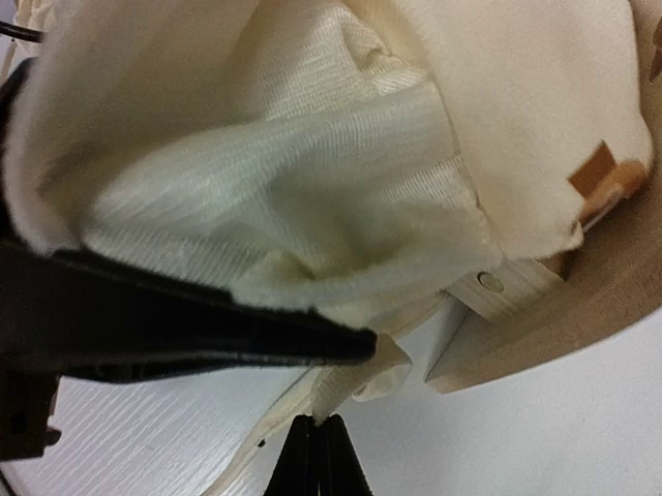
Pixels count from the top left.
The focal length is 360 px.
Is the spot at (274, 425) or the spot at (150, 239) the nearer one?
It looks like the spot at (150, 239) is nearer.
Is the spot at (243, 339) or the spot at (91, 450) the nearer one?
It looks like the spot at (243, 339) is nearer.
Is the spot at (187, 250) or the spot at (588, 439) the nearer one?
It looks like the spot at (187, 250) is nearer.
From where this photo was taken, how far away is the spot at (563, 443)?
169 mm, roughly.
